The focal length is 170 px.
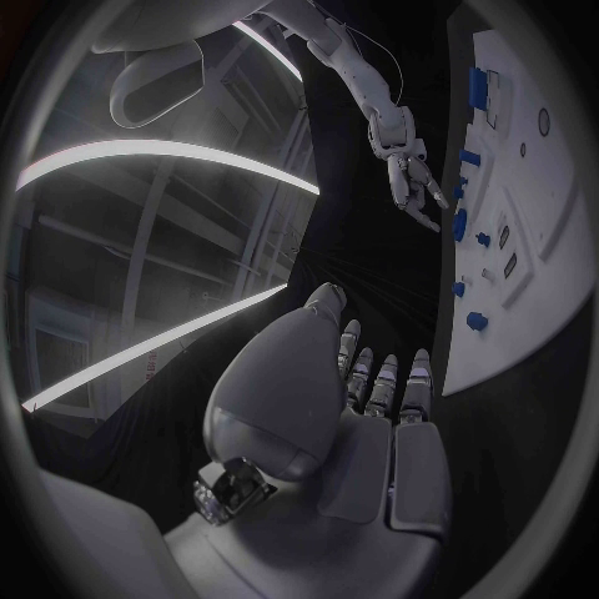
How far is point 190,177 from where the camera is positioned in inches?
61.72

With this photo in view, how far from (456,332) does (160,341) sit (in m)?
1.717

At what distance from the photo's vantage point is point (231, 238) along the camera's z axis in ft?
6.972

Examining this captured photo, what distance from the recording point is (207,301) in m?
2.209

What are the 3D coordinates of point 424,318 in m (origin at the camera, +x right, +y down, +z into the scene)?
(0.717, 0.085, 0.856)

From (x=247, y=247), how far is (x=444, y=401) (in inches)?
95.96

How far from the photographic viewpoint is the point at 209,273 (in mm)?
2072

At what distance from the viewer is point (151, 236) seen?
138.4 cm

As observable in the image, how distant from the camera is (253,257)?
94.45 inches

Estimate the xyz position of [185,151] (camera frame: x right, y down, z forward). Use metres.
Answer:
(-0.862, -0.879, 0.899)

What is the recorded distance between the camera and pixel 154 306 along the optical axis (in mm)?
1734

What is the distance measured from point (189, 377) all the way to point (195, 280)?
1.658 metres

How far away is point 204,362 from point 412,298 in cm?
126.7

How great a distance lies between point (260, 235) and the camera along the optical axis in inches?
95.17

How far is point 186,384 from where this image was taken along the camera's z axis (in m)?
0.699

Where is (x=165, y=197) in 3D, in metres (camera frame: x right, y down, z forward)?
(-1.472, -0.886, 1.360)
